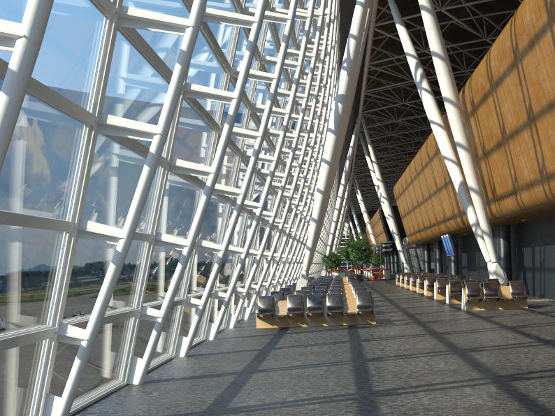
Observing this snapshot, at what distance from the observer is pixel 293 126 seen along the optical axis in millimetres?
24108

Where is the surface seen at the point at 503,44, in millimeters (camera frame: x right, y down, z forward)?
(6307, -4517, 17873)

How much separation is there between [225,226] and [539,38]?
8.73 metres

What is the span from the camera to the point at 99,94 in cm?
657

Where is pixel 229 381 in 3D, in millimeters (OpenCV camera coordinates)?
(-706, 2546, 8848)

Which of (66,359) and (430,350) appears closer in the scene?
(66,359)

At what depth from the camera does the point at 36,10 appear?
148 inches

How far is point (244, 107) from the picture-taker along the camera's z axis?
14274mm

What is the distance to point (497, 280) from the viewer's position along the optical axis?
73.2 feet

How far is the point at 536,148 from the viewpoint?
17344 millimetres

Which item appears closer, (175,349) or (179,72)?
(179,72)

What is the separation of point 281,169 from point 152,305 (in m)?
13.6

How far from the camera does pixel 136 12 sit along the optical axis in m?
6.61

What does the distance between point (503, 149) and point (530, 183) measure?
209 cm

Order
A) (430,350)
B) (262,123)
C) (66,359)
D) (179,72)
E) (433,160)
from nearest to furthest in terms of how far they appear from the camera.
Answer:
(179,72) → (66,359) → (430,350) → (262,123) → (433,160)

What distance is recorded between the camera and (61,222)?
239 inches

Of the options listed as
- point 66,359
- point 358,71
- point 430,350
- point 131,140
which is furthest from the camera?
point 358,71

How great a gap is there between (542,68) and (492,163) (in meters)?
6.68

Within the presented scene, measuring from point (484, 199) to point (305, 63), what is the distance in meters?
8.48

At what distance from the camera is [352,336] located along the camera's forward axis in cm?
1372

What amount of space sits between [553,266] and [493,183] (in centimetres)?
370

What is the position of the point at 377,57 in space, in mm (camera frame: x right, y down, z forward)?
(7470, -11082, 47597)
